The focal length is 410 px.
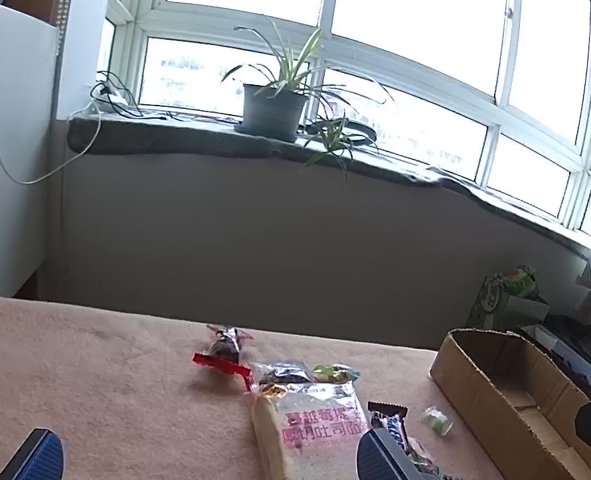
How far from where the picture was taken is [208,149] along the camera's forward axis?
807 mm

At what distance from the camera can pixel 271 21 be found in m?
1.45

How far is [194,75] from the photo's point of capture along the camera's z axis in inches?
58.49

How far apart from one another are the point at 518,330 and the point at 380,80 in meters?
1.13

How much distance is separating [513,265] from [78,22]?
4.128 ft

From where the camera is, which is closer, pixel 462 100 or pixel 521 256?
pixel 521 256

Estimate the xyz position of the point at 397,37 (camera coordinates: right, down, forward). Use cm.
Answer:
(47.4, -88.9, 159.6)

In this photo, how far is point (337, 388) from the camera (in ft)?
1.09

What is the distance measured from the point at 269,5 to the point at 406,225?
1.07 metres

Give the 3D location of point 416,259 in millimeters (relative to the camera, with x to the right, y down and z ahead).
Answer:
(302, 38, 994)

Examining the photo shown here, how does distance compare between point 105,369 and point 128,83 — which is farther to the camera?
point 128,83

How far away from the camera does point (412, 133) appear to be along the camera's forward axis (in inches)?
67.95

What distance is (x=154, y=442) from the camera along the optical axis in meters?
0.27

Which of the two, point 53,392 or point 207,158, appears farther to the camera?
point 207,158

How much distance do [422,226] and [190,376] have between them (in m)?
0.75

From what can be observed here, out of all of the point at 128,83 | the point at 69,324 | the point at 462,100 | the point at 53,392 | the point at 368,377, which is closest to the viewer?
the point at 53,392

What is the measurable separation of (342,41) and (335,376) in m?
1.49

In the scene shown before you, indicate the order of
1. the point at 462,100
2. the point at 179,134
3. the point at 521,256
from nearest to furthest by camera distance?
the point at 179,134
the point at 521,256
the point at 462,100

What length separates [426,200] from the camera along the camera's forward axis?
0.95 m

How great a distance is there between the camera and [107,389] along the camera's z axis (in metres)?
0.31

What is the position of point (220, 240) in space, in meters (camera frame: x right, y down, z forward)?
(-0.161, 0.000, 0.869)

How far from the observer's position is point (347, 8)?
1.51m

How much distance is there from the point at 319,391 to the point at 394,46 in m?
1.66
